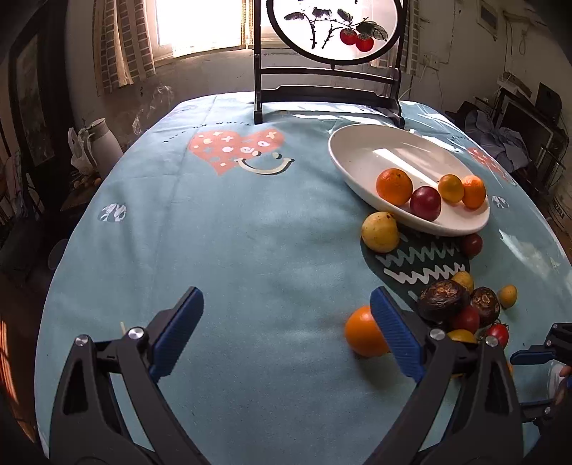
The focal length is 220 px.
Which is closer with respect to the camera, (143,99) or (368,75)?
(368,75)

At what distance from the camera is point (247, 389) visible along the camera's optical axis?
11.8 centimetres

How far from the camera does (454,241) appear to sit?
0.209 m

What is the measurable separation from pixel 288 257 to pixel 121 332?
0.549 ft

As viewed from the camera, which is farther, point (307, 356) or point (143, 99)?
point (143, 99)

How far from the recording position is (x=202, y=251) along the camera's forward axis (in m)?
0.192

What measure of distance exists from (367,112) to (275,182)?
0.392 m

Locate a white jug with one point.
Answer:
[104,142]

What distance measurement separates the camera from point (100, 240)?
18.5 cm

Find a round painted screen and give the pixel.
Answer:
(329,32)

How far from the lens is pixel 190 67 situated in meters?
0.784

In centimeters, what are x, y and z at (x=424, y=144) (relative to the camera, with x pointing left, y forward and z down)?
(-25.6, 32.9, -15.3)

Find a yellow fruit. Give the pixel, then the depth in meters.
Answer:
(379,231), 0.185 meters

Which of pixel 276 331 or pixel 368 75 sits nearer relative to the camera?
pixel 276 331

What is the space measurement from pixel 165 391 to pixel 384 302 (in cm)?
15.9

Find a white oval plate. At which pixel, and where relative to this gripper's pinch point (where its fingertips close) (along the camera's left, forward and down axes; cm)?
[361,150], offset (-12.0, 18.9, -15.5)

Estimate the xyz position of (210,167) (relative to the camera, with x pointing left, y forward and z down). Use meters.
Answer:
(0.102, 0.275, -0.079)

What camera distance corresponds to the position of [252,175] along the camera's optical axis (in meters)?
0.271

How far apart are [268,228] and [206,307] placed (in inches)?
3.75

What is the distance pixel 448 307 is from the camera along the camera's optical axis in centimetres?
12.5

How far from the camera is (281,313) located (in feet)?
0.522
